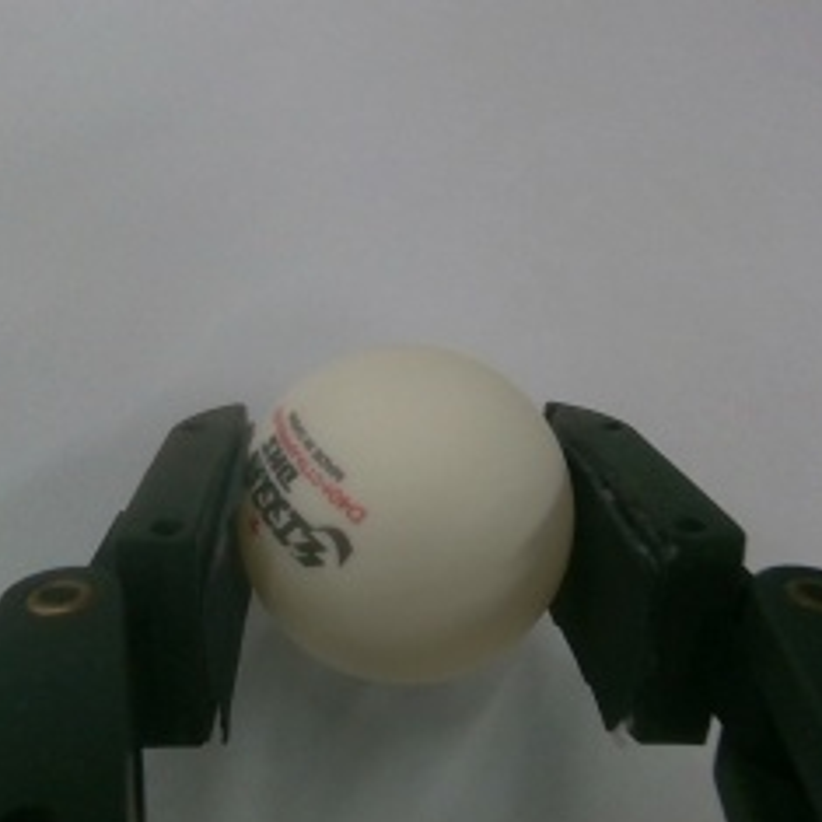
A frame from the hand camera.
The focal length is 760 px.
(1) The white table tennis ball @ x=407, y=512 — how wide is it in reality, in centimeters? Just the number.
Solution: 3.2
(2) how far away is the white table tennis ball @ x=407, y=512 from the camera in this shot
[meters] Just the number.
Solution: 0.064
